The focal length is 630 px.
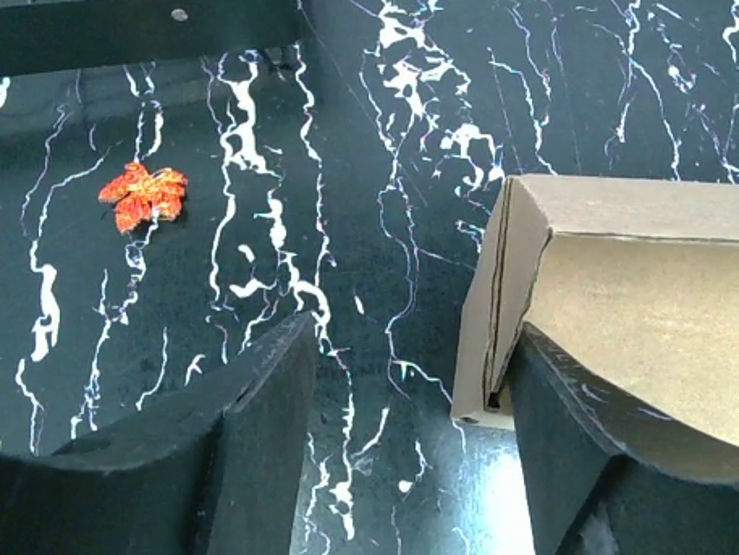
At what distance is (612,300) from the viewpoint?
139mm

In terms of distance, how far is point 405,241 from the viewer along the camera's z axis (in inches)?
13.71

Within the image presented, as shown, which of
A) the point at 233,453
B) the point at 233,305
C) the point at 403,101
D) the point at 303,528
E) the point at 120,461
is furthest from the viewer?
the point at 403,101

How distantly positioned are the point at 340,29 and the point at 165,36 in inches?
4.11

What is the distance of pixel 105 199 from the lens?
0.359 metres

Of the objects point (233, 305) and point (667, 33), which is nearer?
point (233, 305)

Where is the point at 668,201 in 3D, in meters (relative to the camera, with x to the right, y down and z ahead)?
(0.073, -0.019, 0.147)

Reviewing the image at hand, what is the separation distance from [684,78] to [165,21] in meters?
0.299

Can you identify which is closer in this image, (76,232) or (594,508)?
(594,508)

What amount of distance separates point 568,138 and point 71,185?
0.287m

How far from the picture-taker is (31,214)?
1.209ft

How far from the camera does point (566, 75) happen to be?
0.369m

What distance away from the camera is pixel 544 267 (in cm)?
13.5

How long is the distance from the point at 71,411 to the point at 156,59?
0.640ft

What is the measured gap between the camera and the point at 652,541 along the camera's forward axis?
61 mm

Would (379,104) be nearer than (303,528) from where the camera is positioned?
No

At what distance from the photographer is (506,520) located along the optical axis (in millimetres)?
306

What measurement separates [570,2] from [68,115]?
0.314 metres

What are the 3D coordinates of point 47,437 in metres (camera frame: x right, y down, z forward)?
(-0.162, 0.081, 0.334)

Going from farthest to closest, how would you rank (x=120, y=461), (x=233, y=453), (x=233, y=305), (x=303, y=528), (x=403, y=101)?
(x=403, y=101) > (x=233, y=305) > (x=303, y=528) > (x=233, y=453) > (x=120, y=461)

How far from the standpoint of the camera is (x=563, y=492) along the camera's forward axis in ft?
0.302

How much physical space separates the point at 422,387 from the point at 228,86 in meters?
0.212

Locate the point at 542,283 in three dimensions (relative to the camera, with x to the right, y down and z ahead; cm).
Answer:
(3.9, 0.1, 13.9)
